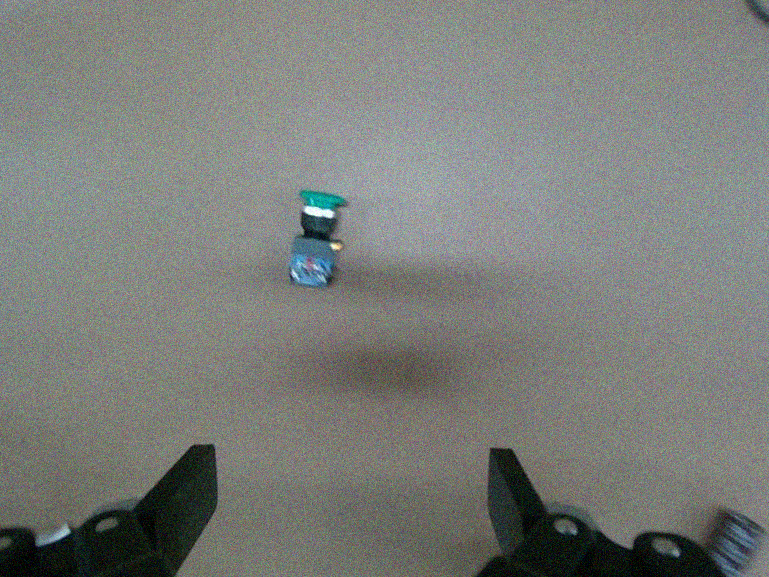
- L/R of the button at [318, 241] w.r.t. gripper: left
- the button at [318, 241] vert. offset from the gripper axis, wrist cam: up by 7.4 centimetres
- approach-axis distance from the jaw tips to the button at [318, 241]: 23.2 centimetres
